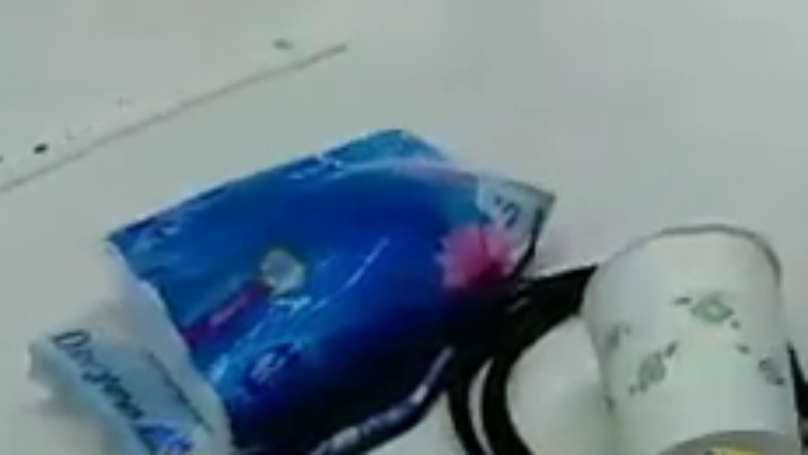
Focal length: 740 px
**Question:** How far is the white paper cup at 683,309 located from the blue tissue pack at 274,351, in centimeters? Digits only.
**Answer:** 13.5

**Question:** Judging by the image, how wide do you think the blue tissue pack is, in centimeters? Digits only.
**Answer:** 10.8

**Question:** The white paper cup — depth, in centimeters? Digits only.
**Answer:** 22.0

